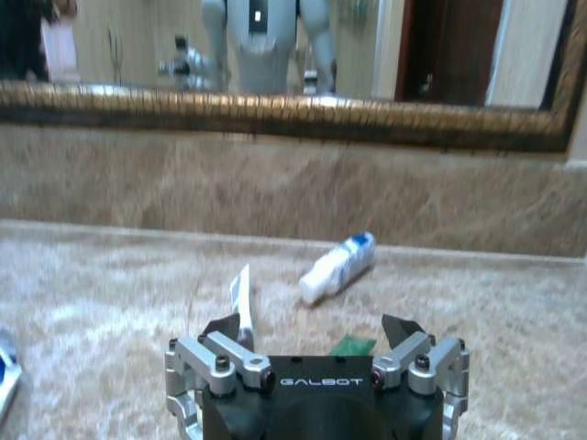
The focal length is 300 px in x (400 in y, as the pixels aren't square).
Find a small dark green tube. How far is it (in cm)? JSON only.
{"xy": [349, 345], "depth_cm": 31.5}
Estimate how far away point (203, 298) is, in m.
0.37
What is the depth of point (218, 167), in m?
0.48
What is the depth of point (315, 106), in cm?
44.6
